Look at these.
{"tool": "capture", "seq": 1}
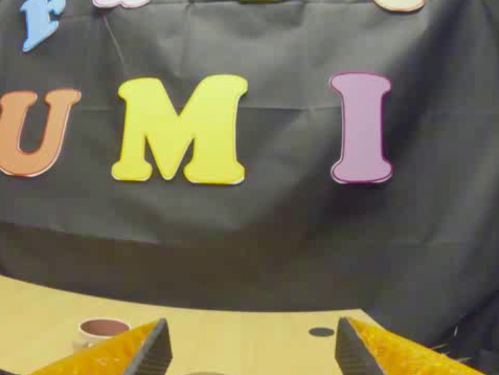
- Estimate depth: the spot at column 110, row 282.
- Approx. 77.9 cm
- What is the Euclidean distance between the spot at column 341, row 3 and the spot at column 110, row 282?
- Approx. 110.7 cm
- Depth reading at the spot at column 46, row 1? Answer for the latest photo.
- Approx. 96.6 cm
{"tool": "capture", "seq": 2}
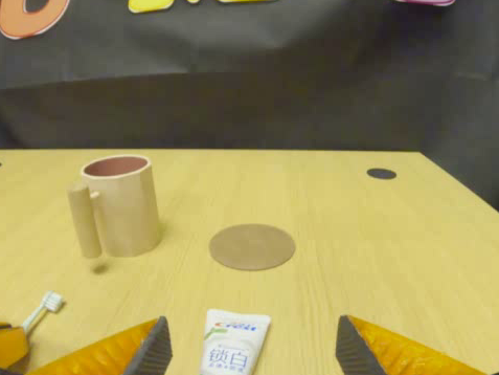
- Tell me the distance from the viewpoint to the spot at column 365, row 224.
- Approx. 37.3 cm
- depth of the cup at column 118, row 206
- Approx. 29.9 cm
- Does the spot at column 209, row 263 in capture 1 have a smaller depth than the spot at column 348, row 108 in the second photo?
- No
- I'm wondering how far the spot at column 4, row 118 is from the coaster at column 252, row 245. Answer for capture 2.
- Approx. 85.9 cm
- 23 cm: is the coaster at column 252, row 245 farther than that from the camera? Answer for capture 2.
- Yes
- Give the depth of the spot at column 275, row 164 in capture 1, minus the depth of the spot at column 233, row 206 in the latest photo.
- 35.3 cm
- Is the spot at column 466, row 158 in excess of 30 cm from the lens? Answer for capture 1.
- Yes
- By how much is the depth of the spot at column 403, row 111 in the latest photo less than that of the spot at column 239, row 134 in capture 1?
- 19.6 cm
